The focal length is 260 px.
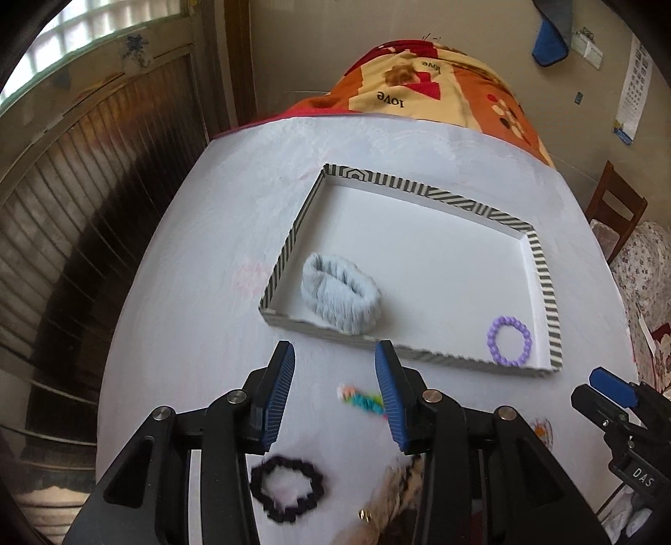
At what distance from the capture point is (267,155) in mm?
364

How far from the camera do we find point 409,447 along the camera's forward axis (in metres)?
0.063

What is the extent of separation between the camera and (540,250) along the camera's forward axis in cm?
28.1

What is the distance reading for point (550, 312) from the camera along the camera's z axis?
0.784 ft

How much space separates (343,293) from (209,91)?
2.051 ft

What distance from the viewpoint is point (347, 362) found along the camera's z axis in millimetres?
230

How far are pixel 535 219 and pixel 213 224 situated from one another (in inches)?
21.12

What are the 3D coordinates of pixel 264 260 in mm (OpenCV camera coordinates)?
(-80, -22, 282)

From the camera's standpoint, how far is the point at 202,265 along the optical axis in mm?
273

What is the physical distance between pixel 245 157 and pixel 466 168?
36.4 centimetres

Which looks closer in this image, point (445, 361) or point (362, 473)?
point (362, 473)

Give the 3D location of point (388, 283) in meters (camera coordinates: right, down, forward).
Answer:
(0.058, 0.003, 0.276)

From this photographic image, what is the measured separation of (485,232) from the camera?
33.3 cm

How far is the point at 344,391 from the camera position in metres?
0.204

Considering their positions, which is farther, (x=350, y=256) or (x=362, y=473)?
(x=350, y=256)

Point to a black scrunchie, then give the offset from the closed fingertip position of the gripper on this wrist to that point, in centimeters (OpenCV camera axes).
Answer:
(287, 489), offset (-4.1, 14.4, 3.4)

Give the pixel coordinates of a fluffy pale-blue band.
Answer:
(341, 300)

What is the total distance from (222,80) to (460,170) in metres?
0.611

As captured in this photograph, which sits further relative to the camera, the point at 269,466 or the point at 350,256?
the point at 350,256
